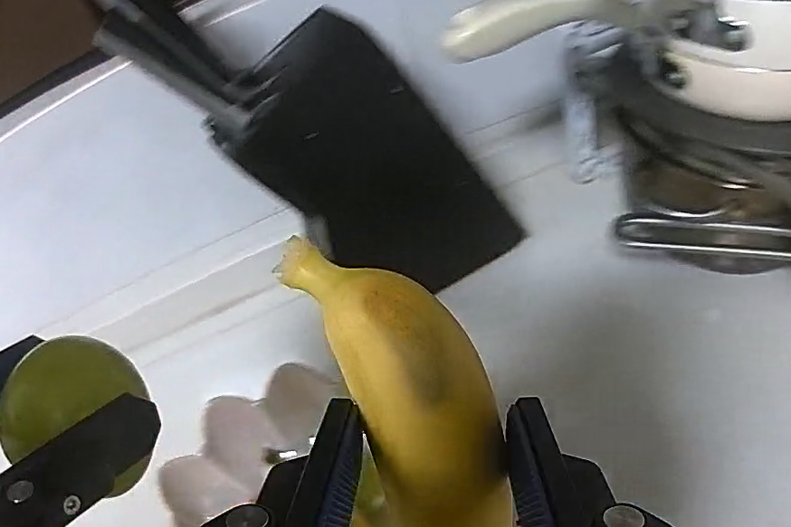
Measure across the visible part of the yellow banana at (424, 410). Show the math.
True size: about 2.8 cm
Opposite edges: (368, 435), (489, 382)
Apparent size = sqrt((489 - 368)^2 + (435 - 382)^2) = 132 px
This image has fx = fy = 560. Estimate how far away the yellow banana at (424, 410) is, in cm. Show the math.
Depth = focal length * true size / apparent size = 560 * 2.8 / 132 = 11.9 cm
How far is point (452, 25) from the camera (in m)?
0.285
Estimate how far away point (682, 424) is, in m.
0.326
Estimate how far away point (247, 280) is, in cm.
49.0
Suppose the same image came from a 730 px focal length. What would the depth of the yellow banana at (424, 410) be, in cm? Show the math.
Depth = focal length * true size / apparent size = 730 * 2.8 / 132 = 15.5 cm
